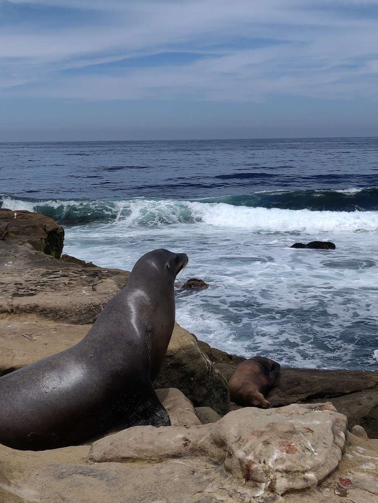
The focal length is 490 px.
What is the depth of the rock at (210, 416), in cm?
427.7
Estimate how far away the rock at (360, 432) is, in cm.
283.0
